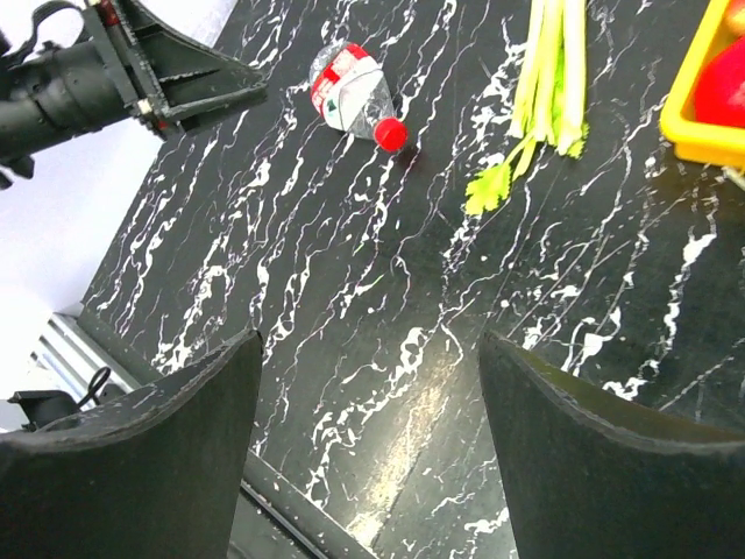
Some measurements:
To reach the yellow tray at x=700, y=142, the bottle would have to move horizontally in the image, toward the right.
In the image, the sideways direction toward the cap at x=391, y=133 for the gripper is right.
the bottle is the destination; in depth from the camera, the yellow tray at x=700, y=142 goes farther
